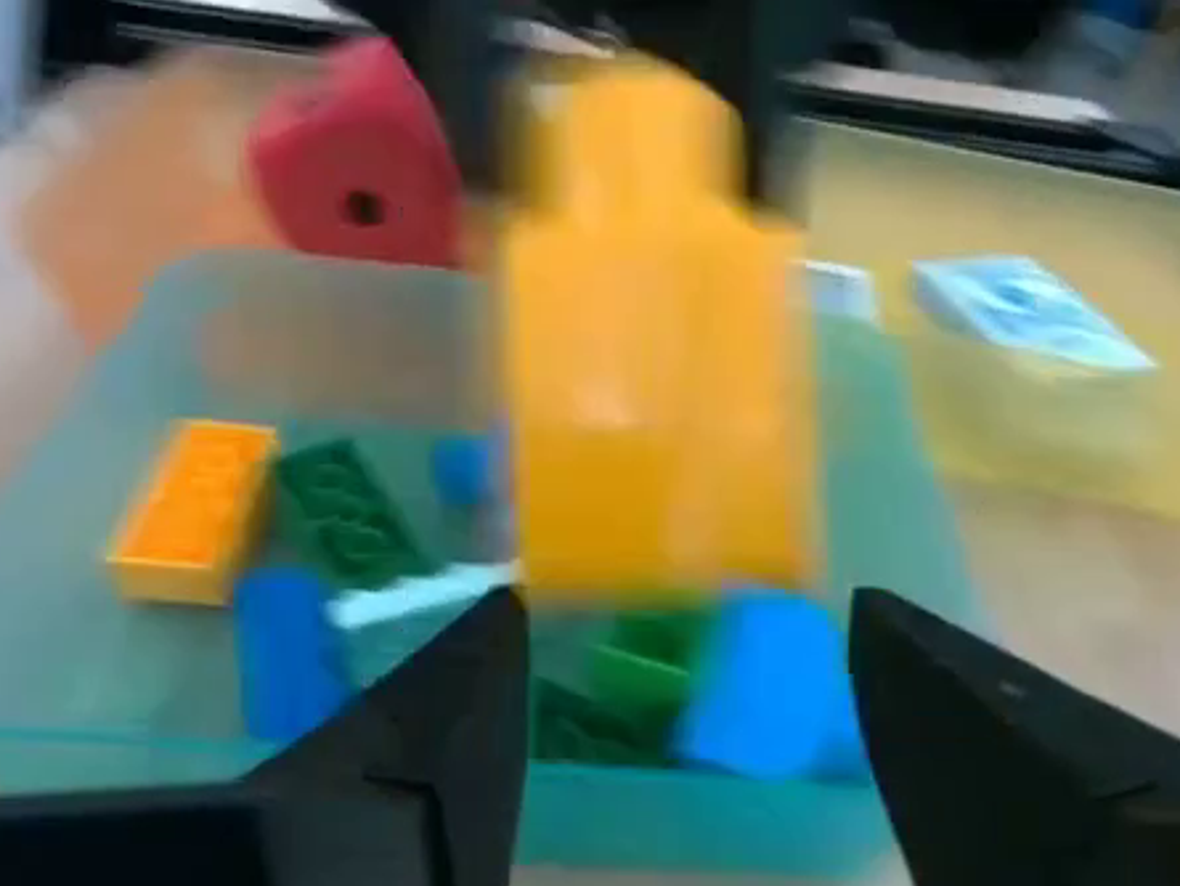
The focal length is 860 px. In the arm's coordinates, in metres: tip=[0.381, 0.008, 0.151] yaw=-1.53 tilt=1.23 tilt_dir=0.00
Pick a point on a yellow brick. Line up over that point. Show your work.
Yellow brick: pixel (194, 523)
Where the gripper would land: below the image
Error right in the image ≈ -0.132 m
Error up in the image ≈ 0.121 m
Image right, in the arm's axes = (cos(yaw), sin(yaw)) = (cos(-1.53), sin(-1.53)) = (0.041, -0.999)
Image up, in the arm's axes = (-sin(yaw), cos(yaw)) = (0.999, 0.041)
Move = error right × image right + error up × image up = -0.132 × (0.041, -0.999) + 0.121 × (0.999, 0.041) = (0.115, 0.137) m
Target = tip + move = (0.381, 0.008) + (0.115, 0.137) = (0.496, 0.145) m
Length of the move = √(0.115² + 0.137²) = 0.179 m
Lined up already (within 0.02 m)? 0.179 ≥ 0.02, so no
